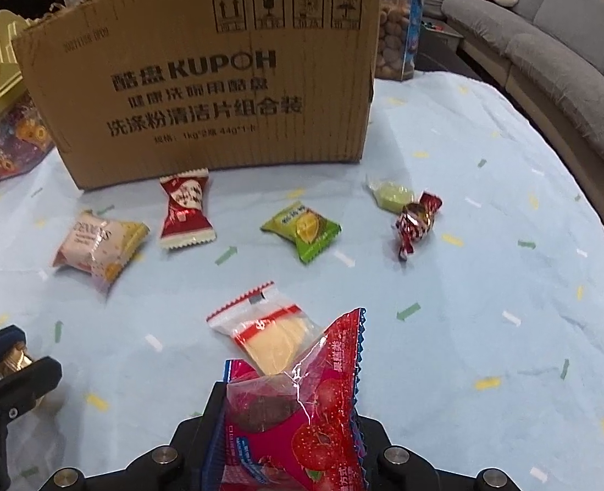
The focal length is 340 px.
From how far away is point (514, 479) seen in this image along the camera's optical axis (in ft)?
0.378

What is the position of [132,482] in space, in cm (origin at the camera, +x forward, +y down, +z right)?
(5.2, 4.9, -3.6)

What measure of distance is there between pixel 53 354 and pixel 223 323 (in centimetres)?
11.1

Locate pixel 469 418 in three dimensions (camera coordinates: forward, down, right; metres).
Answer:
(0.139, 0.082, 0.086)

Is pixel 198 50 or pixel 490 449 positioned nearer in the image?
pixel 490 449

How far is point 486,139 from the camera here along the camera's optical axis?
0.298 meters

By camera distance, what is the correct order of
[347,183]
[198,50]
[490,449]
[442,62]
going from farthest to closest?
[442,62] > [347,183] > [198,50] > [490,449]

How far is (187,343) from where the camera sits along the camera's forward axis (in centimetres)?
16.4

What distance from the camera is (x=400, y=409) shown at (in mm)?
143

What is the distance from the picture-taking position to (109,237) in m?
0.180

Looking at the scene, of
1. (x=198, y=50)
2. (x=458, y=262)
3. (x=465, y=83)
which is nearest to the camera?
(x=198, y=50)

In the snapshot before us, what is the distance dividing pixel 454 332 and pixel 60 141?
292mm

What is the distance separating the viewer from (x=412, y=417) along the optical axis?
141mm

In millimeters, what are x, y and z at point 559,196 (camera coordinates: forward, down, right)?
(251, -58, 243)

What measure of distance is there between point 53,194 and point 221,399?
27.1 cm

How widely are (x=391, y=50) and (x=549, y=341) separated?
33.2 centimetres

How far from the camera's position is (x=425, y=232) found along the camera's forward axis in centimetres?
19.8

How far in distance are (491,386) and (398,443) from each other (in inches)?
2.41

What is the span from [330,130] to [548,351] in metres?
0.203

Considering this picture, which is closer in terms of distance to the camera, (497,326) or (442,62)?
(497,326)

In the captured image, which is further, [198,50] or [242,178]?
[242,178]

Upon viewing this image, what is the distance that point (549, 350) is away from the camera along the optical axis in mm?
160

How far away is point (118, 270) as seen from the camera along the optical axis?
0.187 meters
